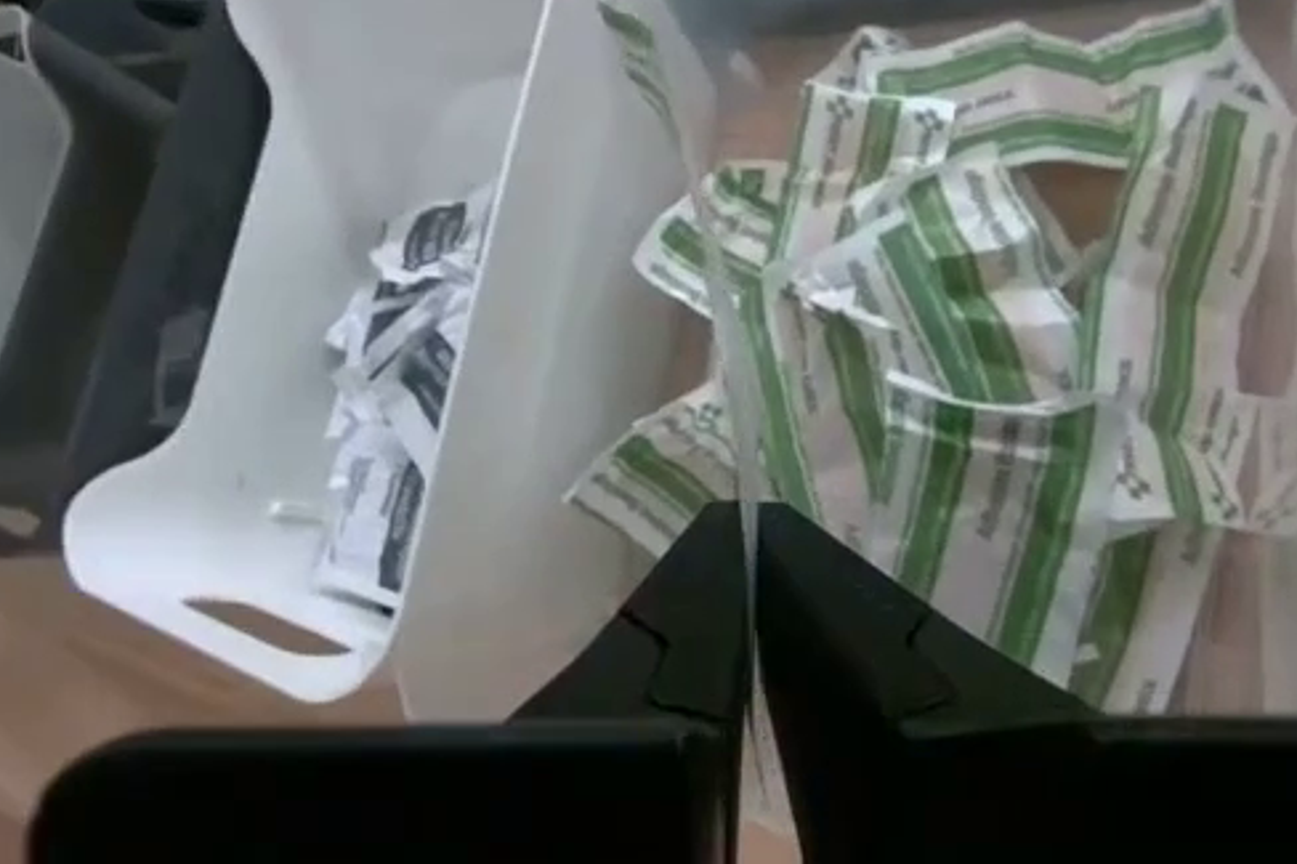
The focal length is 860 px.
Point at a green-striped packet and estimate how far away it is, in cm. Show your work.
Position in the image: (987, 540)
Endpoints: (876, 515), (1100, 543)
Apparent size = √((1100 - 876)² + (543 - 515)²) = 226 px
Physical size ≈ 3.8 cm
Depth = focal length × physical size / apparent size = 860 × 3.8 / 226 = 14.5 cm
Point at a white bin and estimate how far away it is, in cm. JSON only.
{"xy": [397, 54], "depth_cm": 28.5}
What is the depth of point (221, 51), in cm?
25.8
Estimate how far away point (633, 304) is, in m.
0.204
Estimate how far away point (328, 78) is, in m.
0.278
